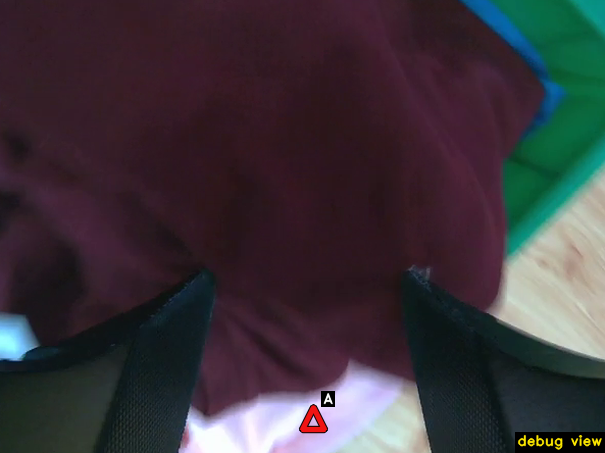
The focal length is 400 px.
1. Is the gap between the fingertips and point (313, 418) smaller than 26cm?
yes
